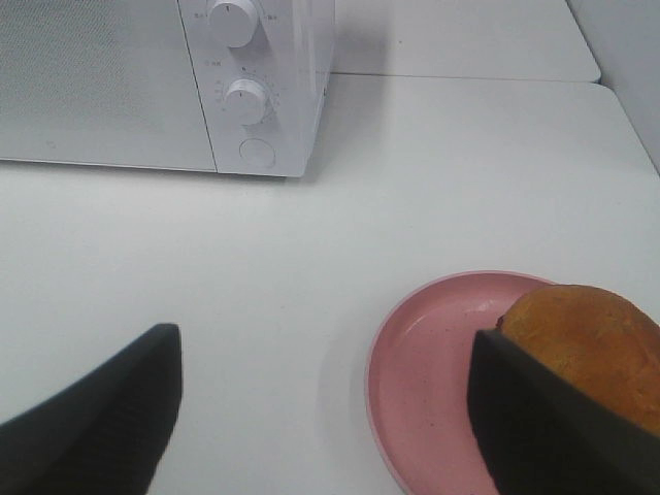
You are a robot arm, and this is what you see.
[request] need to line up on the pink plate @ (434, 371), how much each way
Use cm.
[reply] right by 8.2 centimeters; down by 16.3 centimeters
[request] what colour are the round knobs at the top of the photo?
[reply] the knobs are white.
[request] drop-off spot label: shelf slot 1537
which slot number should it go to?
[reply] slot 1537
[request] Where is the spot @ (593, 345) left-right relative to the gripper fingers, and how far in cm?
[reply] right by 15.2 centimeters
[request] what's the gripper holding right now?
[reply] nothing, it looks empty
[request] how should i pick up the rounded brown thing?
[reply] grip it gently around its sides
